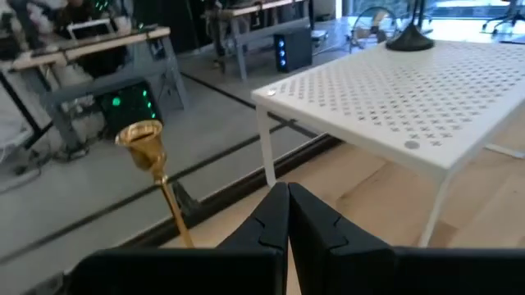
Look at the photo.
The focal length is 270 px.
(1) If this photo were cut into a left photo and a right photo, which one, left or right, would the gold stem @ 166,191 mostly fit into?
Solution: Left
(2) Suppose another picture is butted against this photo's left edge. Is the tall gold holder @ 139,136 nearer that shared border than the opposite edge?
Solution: Yes
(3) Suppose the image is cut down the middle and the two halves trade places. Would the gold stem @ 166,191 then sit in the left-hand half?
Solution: No
